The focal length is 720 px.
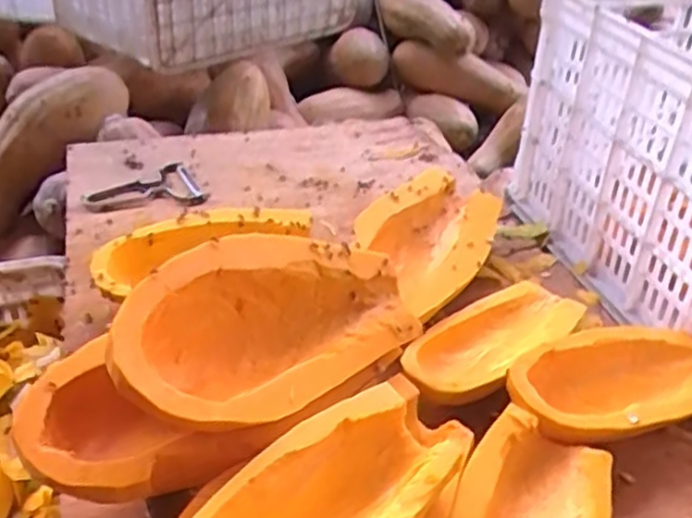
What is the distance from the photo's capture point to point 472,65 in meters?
1.534

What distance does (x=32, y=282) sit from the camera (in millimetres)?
826

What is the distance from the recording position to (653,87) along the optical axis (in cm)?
69.7

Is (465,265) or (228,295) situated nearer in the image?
(228,295)

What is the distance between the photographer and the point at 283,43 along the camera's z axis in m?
1.294

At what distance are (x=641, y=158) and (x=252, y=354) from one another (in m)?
0.446

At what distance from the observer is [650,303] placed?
2.457 feet

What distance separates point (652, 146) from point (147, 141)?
0.690 m

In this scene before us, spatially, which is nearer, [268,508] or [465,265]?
[268,508]

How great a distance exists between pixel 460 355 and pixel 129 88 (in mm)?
768

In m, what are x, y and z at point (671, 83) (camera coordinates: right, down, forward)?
(0.300, -0.162, 0.667)

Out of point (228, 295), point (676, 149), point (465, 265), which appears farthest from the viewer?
point (465, 265)

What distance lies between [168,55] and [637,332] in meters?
0.830

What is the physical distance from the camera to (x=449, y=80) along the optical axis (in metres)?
1.535

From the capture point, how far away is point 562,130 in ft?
2.829

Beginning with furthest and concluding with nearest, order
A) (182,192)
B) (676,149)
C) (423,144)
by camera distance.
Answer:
(423,144) → (182,192) → (676,149)

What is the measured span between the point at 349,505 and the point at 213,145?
63.5 centimetres

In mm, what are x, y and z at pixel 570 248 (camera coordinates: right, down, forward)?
(266, -13, 856)

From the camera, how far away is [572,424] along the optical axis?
0.580 meters

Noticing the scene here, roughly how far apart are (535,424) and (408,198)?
1.090ft

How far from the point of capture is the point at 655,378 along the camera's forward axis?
26.86 inches

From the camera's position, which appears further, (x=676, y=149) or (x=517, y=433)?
(x=676, y=149)

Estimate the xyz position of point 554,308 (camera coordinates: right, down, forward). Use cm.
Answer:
(21.2, 5.0, 73.3)
